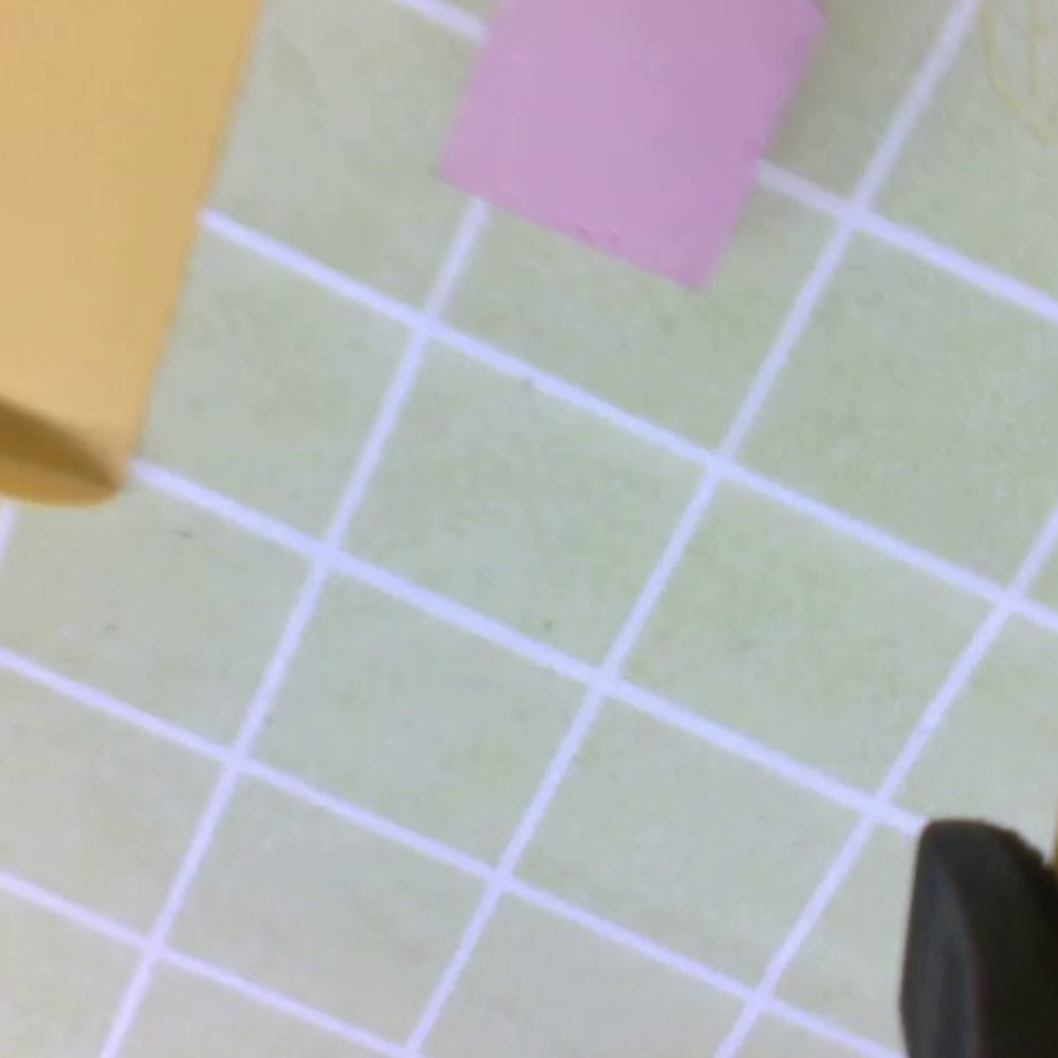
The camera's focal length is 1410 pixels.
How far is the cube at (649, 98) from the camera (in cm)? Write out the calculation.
Real size ≈ 3.4 cm
Edge pixels: (489, 30), (765, 149)
Size in the image = √((765 − 489)² + (149 − 30)²) = 301 px
Distance = focal length × real size ÷ size in the image = 1410 × 3.4 ÷ 301 = 15.9 cm
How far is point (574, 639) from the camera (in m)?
0.224
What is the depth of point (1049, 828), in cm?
22.8
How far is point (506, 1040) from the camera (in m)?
0.251
